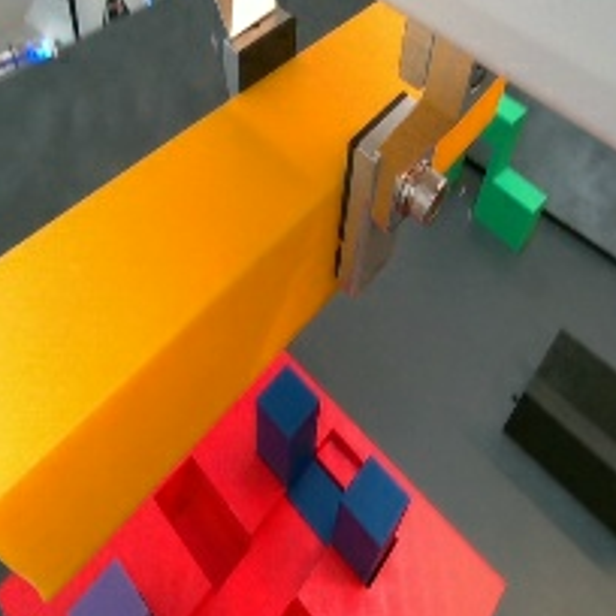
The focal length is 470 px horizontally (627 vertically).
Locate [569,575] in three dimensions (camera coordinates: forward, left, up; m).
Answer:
(0.370, -0.198, -0.153)

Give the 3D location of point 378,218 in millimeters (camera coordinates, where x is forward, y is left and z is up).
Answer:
(131, -19, 18)

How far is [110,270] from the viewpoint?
108 millimetres

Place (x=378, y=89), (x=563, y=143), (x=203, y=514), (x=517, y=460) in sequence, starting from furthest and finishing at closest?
(x=563, y=143) > (x=517, y=460) > (x=203, y=514) > (x=378, y=89)

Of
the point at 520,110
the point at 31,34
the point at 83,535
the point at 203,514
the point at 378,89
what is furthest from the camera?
the point at 31,34

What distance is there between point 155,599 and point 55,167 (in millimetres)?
274

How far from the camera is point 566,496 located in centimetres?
40.2

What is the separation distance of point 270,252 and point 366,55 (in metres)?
0.08

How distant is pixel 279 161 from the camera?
5.28 inches

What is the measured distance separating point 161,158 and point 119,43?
13.72 inches

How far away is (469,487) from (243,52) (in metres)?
0.34

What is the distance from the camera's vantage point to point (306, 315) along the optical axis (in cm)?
15.5

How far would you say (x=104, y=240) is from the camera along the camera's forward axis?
0.11 metres

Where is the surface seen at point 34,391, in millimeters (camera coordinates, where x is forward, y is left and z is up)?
(91, 55, -13)

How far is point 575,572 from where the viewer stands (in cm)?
37.2

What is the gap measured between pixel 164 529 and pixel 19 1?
2.383ft

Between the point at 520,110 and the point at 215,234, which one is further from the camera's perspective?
the point at 520,110

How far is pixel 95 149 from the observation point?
1.333 ft

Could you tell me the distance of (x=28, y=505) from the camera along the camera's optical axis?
8.8 centimetres

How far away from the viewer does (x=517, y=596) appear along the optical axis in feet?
1.18

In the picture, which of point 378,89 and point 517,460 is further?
point 517,460

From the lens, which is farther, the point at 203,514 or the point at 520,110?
the point at 520,110

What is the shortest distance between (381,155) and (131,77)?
377 mm
